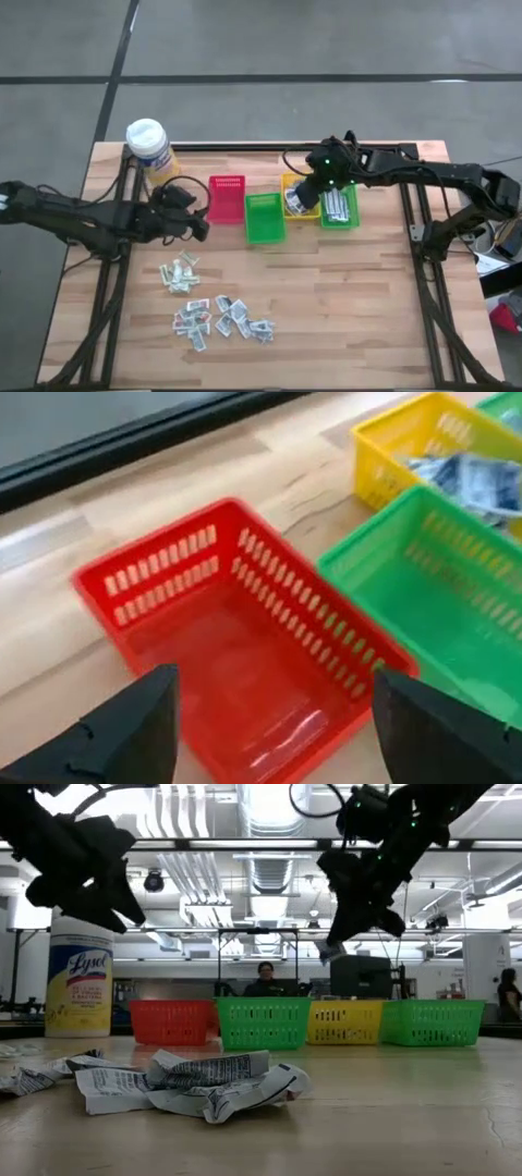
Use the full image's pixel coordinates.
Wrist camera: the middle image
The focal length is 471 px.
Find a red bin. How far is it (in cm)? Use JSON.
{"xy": [242, 651], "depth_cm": 32.0}
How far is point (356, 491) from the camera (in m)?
0.416
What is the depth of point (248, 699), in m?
0.299
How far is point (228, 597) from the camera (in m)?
0.342
